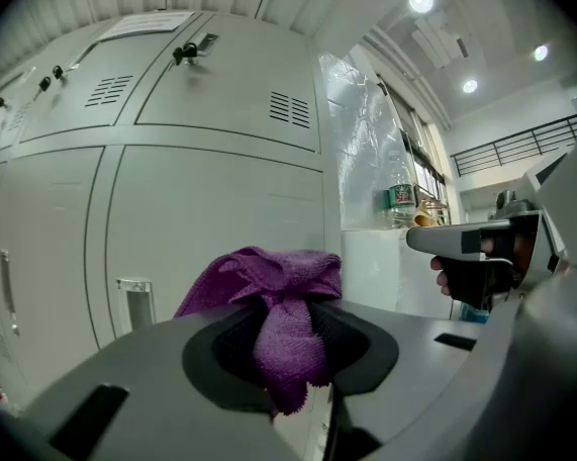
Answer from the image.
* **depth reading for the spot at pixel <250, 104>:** 17.2 cm
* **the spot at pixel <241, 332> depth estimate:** 6.7 cm
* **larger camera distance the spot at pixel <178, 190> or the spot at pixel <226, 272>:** The spot at pixel <178, 190>
